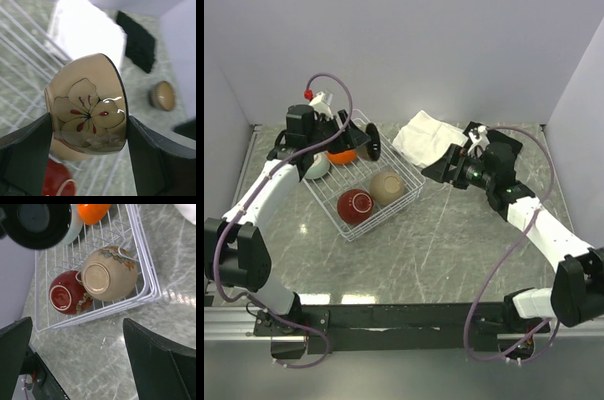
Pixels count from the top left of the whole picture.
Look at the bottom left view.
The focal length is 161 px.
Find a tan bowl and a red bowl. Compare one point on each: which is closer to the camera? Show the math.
Tan bowl: pixel (110, 277), depth: about 28.0 cm
Red bowl: pixel (69, 298), depth: about 35.8 cm
Compare the depths: 28.0 < 35.8
Answer: tan bowl
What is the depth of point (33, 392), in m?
0.588
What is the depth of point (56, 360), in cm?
52.4
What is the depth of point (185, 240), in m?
0.291
